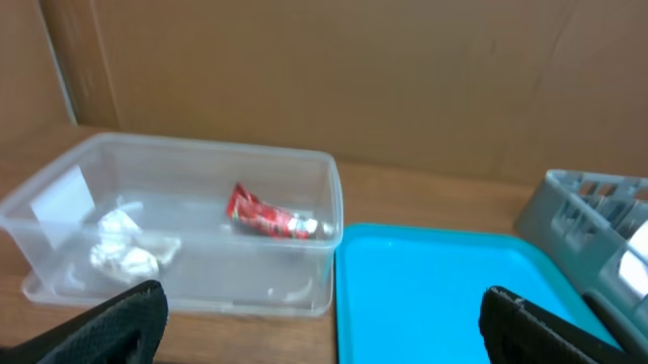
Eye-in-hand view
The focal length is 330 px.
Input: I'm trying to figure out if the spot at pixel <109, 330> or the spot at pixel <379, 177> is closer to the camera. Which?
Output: The spot at pixel <109, 330>.
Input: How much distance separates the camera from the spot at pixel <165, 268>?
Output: 13.0 inches.
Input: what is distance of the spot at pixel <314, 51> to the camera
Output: 22.2 inches.
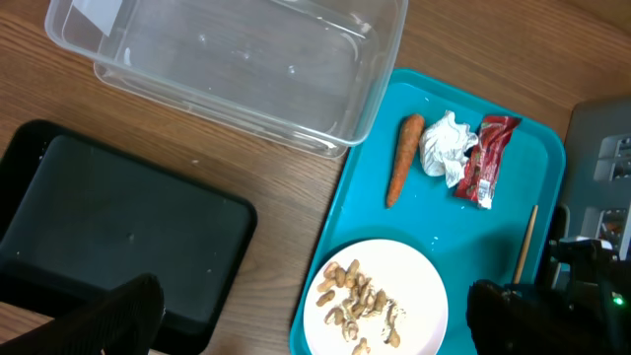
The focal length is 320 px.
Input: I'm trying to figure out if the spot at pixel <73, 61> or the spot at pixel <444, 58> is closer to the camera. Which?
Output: The spot at pixel <73, 61>.
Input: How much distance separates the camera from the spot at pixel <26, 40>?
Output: 14.7 inches.
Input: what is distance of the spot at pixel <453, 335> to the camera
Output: 17.0 inches.
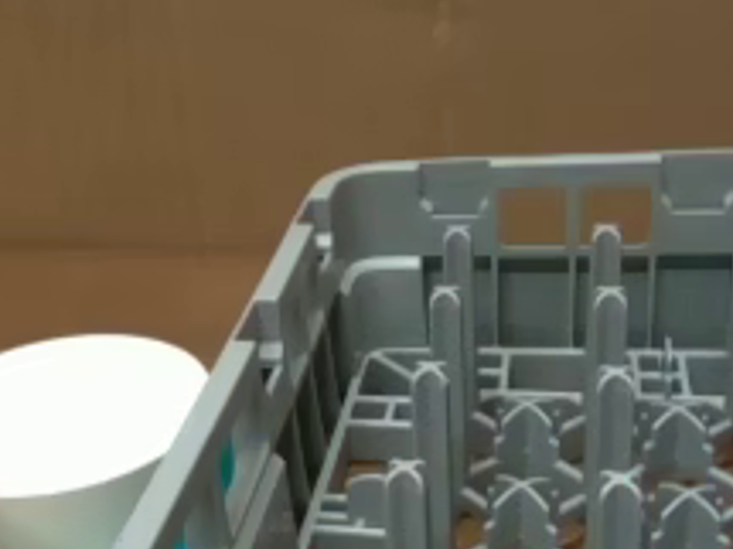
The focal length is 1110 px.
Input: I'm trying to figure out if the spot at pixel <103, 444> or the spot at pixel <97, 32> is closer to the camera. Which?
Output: The spot at pixel <103, 444>.
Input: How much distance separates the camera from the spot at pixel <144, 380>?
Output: 17.3 inches.
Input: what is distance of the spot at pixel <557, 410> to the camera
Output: 17.6 inches.
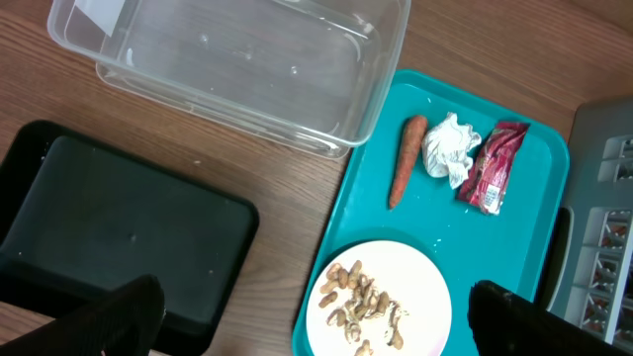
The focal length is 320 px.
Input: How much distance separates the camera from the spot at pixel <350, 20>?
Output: 16.5 inches.
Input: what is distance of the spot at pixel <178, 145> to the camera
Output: 15.4 inches.
